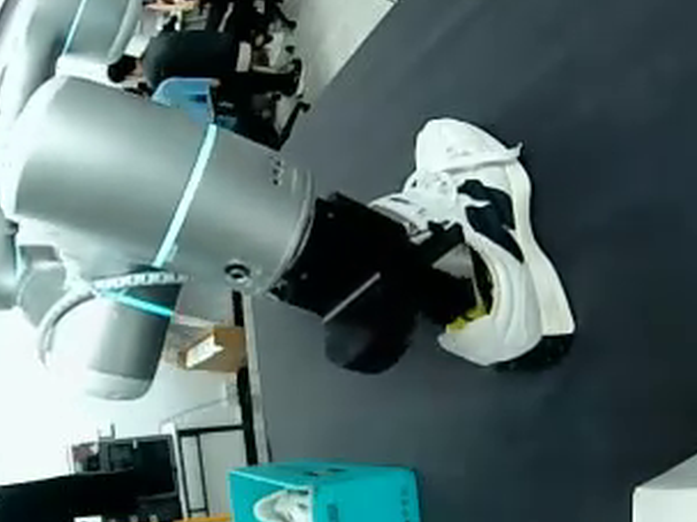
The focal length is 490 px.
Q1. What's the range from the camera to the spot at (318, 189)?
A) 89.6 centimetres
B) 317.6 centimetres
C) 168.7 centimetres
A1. A) 89.6 centimetres

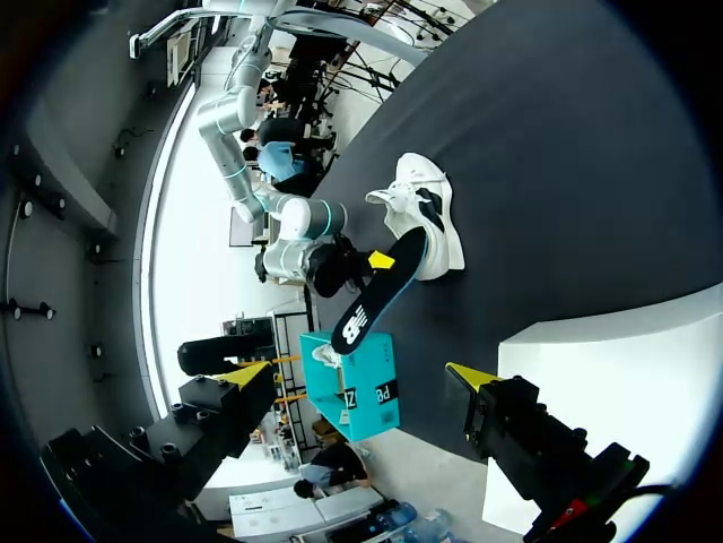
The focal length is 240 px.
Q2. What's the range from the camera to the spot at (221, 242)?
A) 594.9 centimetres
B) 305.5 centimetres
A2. B) 305.5 centimetres

